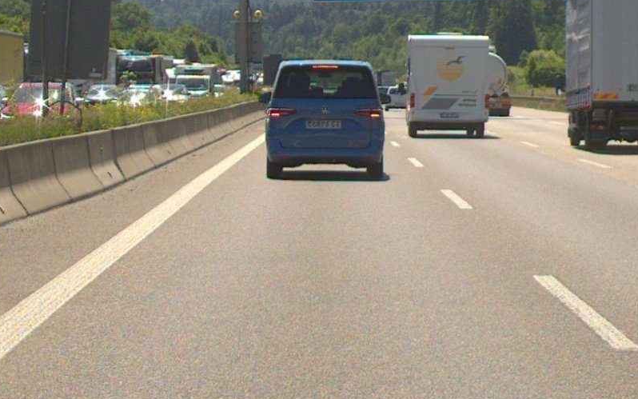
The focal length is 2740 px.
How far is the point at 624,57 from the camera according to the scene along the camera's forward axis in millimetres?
60914

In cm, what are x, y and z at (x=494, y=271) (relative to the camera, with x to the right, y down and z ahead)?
(143, 58, 2234)

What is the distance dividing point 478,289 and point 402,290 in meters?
0.56

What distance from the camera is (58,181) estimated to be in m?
32.3

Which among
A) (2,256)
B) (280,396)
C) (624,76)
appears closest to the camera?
(280,396)

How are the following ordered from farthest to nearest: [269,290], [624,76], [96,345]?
[624,76] > [269,290] > [96,345]

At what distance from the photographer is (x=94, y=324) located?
1740 cm

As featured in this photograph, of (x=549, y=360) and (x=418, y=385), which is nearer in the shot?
(x=418, y=385)

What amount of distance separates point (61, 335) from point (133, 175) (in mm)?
22656

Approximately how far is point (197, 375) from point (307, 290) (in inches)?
226

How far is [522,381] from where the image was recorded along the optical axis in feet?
46.9

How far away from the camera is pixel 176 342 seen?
1614cm

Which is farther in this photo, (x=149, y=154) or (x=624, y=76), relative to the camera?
(x=624, y=76)

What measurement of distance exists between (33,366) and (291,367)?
1400mm

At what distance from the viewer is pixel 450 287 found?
20.7m

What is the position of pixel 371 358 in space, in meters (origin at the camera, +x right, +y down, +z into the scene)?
(0.29, 0.88, 15.35)

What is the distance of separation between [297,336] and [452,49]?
61.7 metres

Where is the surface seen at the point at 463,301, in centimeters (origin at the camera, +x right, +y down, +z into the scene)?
(101, 72, 1927)

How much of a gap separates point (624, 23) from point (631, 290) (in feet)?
135

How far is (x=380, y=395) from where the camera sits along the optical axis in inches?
536

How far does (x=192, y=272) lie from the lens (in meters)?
22.0

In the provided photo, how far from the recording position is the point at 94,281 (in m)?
20.7

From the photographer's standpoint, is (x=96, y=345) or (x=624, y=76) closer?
(x=96, y=345)
